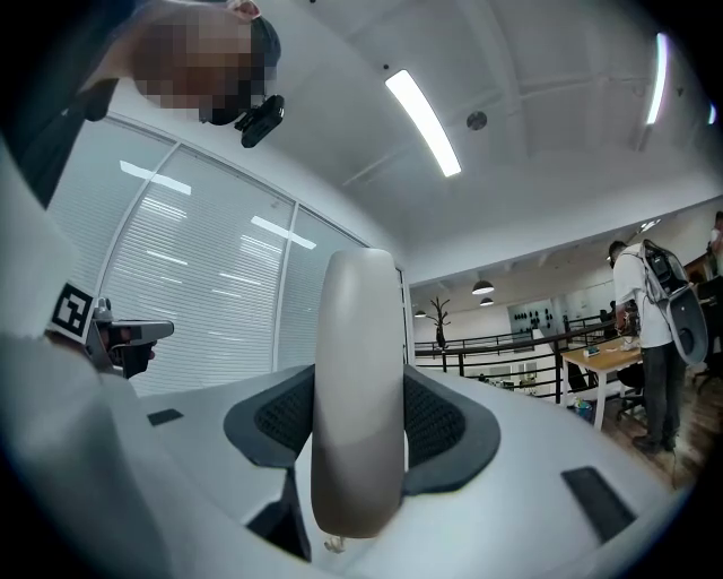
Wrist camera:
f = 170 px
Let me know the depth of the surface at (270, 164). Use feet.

4 feet

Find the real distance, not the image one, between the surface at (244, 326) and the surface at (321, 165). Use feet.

7 feet

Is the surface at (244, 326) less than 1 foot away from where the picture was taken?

No

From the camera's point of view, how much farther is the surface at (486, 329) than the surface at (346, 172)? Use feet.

10 feet

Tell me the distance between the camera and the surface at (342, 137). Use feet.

6 feet

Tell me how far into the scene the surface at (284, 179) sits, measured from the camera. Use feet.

5 feet

